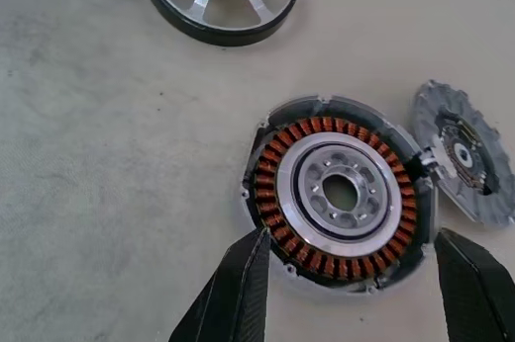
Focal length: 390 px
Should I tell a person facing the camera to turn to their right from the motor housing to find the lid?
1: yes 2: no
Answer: 2
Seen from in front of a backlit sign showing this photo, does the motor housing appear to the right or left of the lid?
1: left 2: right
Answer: 1
